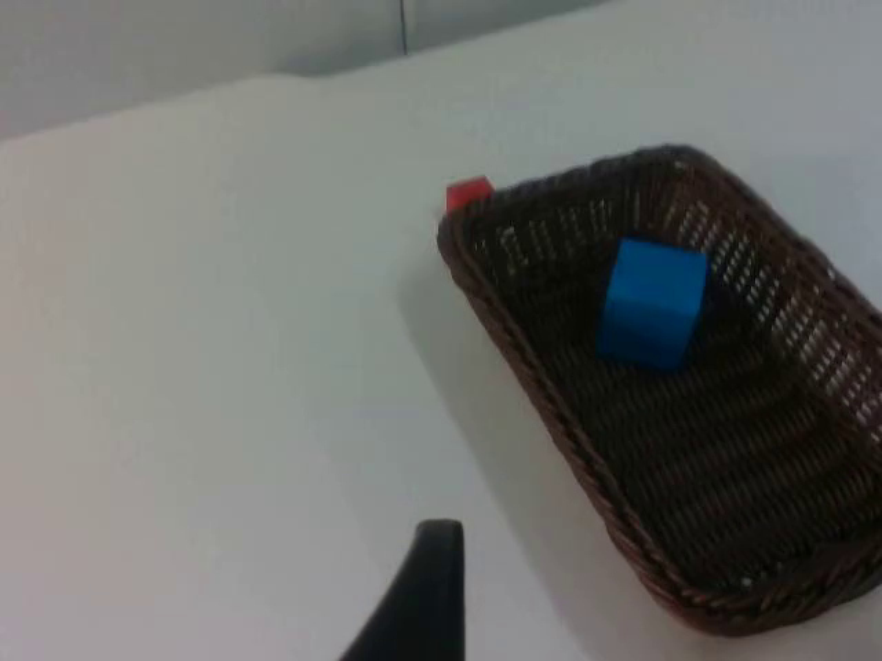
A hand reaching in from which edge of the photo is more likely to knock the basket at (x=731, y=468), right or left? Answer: right
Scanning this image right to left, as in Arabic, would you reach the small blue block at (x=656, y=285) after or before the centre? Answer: before
